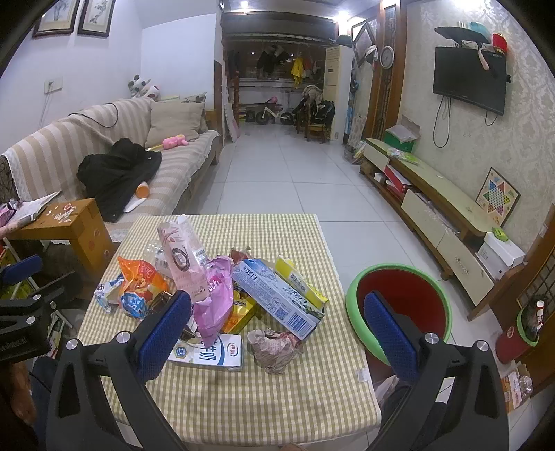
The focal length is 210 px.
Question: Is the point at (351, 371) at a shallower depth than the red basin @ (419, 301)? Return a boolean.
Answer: true

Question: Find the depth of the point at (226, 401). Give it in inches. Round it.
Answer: 9

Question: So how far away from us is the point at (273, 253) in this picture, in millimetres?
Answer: 481

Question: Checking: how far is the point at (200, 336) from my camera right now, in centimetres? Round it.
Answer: 27

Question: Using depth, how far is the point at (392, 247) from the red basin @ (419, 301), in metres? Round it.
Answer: 0.90

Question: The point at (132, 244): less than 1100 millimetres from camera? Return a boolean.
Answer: true

